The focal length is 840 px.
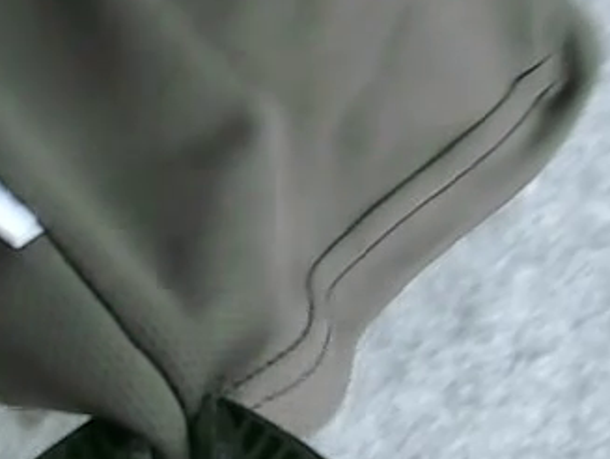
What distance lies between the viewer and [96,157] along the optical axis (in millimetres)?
153

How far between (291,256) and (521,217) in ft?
0.222

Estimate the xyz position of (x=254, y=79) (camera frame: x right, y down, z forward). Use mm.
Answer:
(-10, -29, 163)

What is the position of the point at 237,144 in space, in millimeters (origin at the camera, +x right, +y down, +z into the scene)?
(-13, -16, 158)

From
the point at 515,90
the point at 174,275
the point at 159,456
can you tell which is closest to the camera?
the point at 159,456

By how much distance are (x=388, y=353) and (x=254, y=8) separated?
8.4cm

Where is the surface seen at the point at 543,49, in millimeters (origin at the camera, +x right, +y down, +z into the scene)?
(53, -40, 188)

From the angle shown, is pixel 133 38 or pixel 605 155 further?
pixel 605 155

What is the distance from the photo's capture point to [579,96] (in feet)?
0.643

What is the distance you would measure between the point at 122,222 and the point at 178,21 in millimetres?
39

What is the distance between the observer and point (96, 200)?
150 mm

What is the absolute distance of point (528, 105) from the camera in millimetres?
186

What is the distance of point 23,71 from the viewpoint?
0.151m

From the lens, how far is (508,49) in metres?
0.184

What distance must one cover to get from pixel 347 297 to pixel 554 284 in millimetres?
62

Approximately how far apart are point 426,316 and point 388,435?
0.097 feet

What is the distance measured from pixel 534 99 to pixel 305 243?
0.062 metres

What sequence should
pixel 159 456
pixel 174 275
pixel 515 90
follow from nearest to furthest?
1. pixel 159 456
2. pixel 174 275
3. pixel 515 90

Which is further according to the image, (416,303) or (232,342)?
(416,303)

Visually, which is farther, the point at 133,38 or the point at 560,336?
the point at 560,336

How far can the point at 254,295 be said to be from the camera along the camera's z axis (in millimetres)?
157

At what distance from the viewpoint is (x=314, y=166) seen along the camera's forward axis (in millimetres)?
168

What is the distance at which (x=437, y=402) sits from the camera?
0.200 m
